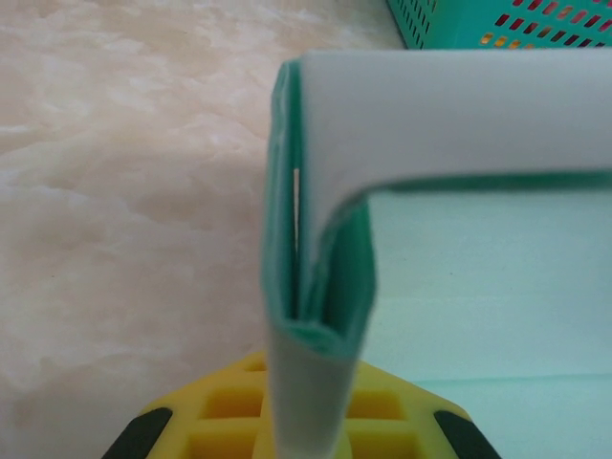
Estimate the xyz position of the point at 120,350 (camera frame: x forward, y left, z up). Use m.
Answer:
(0.123, 0.059, -0.039)

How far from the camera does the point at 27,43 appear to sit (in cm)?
19.3

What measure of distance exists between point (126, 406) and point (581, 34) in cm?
31.2

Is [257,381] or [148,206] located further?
[148,206]

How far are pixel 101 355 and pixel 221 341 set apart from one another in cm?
3.8

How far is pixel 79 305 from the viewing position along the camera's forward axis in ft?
0.418

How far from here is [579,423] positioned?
134 mm

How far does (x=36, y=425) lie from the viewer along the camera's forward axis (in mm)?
106

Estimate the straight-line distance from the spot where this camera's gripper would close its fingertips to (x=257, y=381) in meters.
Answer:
0.023

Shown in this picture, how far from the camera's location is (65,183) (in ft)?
0.501

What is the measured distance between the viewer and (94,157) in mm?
164

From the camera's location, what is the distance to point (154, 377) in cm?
12.1

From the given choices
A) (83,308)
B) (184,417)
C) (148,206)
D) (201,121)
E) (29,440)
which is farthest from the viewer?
(201,121)

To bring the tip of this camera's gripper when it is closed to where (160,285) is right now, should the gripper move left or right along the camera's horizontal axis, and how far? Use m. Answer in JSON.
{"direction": "left", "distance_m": 0.052}

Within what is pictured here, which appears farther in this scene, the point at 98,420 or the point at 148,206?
the point at 148,206

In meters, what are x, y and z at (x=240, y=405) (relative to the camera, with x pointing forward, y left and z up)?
(0.071, 0.011, -0.033)

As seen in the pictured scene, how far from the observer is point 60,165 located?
15.7 cm

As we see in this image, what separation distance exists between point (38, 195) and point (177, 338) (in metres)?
0.081

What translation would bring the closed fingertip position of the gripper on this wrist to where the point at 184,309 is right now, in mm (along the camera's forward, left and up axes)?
(42, 43, 7)

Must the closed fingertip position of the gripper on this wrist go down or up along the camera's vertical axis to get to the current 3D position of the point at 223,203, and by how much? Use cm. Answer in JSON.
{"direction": "up", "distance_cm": 4.7}

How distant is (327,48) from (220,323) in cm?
21.9

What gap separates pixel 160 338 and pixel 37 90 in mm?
138

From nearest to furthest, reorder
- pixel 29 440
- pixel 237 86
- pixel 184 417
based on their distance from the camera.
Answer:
pixel 184 417, pixel 29 440, pixel 237 86

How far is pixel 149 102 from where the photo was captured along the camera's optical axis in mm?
192

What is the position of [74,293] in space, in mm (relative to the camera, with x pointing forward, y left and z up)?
(129, 78, -21)

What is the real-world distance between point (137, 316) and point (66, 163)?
77 millimetres

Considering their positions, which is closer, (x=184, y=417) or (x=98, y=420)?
(x=184, y=417)
